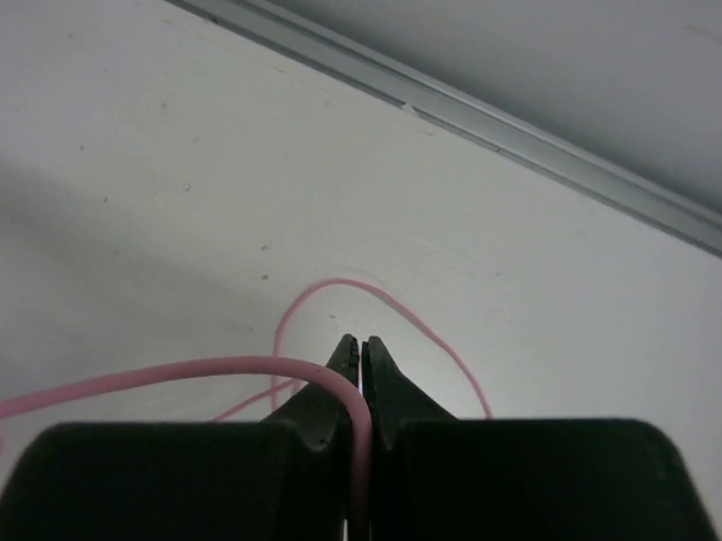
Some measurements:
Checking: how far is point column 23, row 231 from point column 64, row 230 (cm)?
3.3 cm.
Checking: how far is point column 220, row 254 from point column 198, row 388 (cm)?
11.7 cm.
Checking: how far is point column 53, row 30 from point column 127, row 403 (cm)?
34.4 cm.
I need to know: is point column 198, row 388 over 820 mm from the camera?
No.
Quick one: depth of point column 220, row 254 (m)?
0.403 m.
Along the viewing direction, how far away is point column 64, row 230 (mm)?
389 mm.
